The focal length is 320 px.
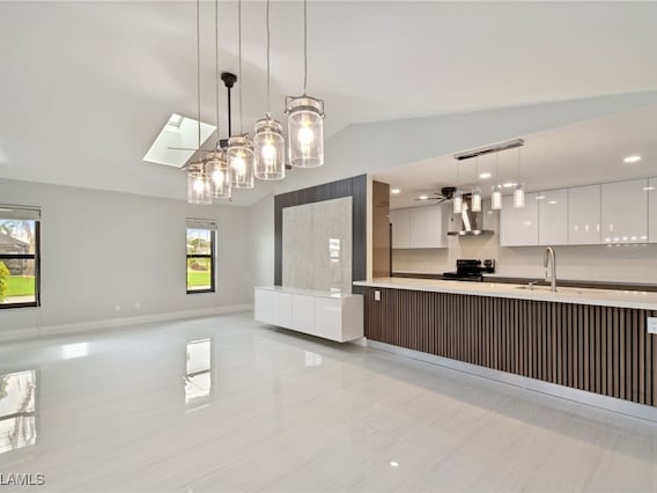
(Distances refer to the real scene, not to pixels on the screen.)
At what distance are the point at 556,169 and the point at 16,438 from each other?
20.1ft

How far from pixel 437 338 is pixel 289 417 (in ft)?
6.88

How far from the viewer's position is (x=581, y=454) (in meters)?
2.12

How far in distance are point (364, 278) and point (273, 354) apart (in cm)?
170

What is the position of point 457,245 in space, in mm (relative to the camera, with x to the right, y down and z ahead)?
(2699, -14, 6659)

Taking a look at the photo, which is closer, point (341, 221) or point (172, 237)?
point (341, 221)

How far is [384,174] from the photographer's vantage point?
4.71 m

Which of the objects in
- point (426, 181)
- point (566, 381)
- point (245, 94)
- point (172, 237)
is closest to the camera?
point (566, 381)

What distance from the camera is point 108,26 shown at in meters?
3.01

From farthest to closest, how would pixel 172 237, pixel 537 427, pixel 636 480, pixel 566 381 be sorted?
pixel 172 237 → pixel 566 381 → pixel 537 427 → pixel 636 480

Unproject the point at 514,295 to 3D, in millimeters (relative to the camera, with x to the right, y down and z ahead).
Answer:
(1884, 497, 3221)

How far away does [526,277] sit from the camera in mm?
5697

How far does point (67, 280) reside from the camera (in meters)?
5.80

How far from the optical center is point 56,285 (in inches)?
225

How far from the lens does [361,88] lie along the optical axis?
11.6 feet

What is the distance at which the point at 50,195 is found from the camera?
5705 mm

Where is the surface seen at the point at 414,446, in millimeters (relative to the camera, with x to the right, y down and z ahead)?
(607, 1397, 2245)

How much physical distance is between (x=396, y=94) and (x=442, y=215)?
3.63 meters

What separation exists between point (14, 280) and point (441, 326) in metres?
6.81

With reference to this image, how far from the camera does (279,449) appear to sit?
2.24 meters

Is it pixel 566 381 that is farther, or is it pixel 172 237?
pixel 172 237

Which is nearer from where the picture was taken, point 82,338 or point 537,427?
point 537,427

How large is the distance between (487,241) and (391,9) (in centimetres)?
509
